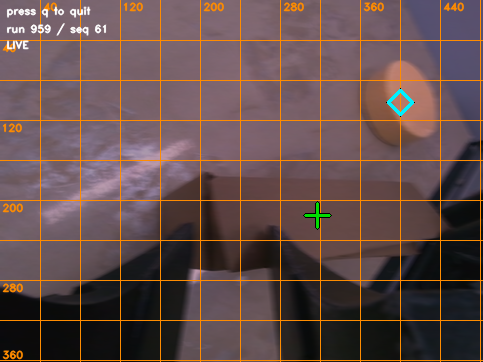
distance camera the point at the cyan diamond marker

358mm

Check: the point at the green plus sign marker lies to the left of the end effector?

no

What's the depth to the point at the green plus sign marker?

173mm

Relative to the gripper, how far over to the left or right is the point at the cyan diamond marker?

right 199mm

